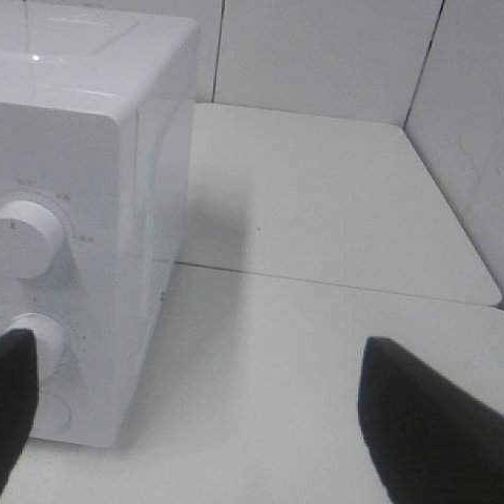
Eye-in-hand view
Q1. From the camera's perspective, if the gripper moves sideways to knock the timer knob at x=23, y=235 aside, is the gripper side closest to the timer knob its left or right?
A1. left

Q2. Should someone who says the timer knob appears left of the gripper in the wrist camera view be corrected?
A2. no

